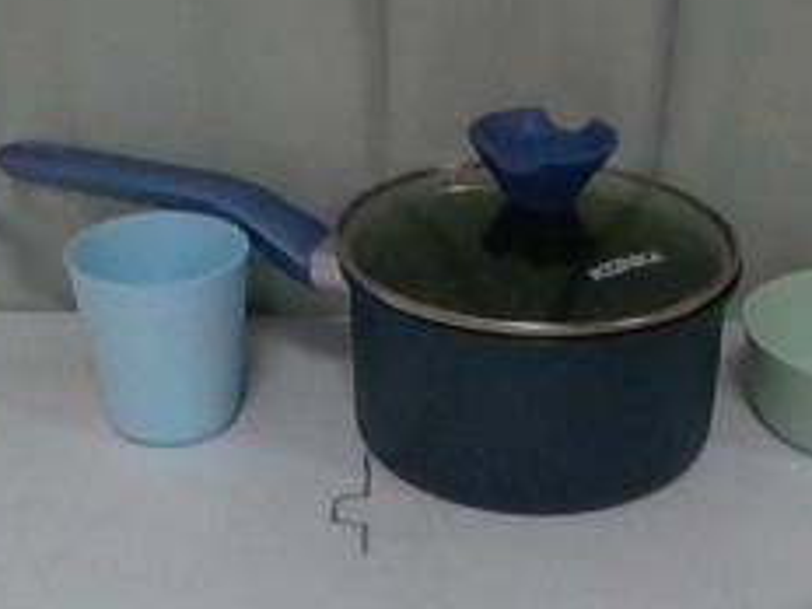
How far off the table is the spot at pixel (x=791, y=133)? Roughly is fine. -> 4 inches
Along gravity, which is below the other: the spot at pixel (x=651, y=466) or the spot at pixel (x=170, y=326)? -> The spot at pixel (x=651, y=466)
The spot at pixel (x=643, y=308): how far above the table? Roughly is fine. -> 4 inches
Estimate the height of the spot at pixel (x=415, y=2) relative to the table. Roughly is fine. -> 7 inches
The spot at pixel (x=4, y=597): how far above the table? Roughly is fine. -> 0 inches
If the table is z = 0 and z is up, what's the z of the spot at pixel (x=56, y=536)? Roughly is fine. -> 0 inches
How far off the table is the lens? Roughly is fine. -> 13 inches
